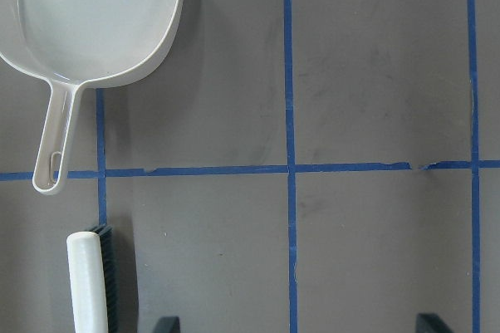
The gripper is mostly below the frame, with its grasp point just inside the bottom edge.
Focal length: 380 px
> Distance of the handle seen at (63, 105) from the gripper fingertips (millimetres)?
391 mm
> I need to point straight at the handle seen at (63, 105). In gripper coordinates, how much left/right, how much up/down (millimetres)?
242 mm to the left, then 121 mm up
